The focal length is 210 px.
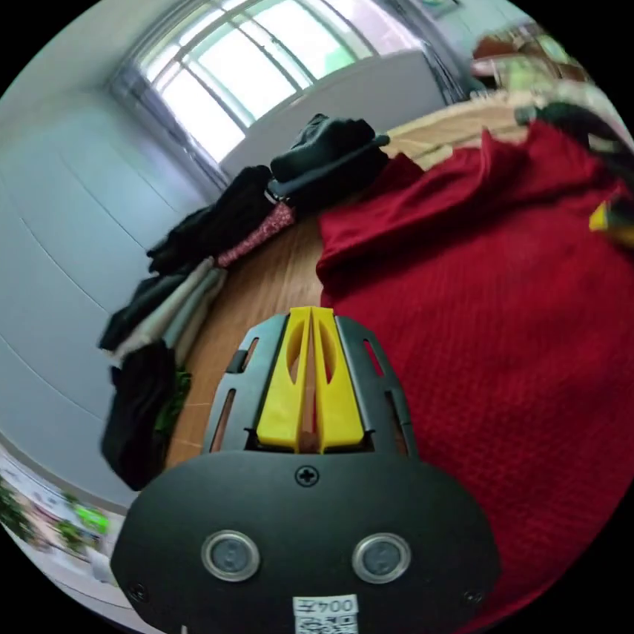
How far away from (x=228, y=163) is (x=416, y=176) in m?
2.827

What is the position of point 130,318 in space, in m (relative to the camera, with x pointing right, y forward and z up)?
(-0.589, 0.494, -0.007)

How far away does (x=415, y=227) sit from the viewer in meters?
0.290

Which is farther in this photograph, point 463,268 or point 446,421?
point 463,268

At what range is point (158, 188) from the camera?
5.449 ft

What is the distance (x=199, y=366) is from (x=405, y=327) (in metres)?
0.546

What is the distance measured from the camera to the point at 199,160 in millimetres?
1991

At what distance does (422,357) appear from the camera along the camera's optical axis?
0.674 feet

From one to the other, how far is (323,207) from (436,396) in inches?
28.85

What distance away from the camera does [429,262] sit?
27.5cm

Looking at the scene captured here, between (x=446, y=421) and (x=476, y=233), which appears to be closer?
(x=446, y=421)

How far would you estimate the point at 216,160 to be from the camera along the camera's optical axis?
2.158 metres

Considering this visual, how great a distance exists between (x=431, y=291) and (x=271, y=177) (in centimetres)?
70.6

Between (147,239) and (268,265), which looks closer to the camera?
(268,265)

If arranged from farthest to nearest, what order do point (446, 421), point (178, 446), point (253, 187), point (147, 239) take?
point (147, 239) > point (253, 187) > point (178, 446) > point (446, 421)

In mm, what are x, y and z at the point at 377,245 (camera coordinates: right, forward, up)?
(100, 322, 116)

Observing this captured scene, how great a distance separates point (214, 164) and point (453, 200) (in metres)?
3.022

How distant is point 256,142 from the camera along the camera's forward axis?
2.014 meters

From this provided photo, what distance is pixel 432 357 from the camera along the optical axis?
0.651ft

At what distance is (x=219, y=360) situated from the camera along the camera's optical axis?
0.476 metres

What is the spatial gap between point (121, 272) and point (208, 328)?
1400 mm

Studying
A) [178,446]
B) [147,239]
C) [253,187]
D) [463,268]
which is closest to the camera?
[463,268]

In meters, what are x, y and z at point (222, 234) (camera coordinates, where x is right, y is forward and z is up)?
(-0.382, 0.751, 0.334)
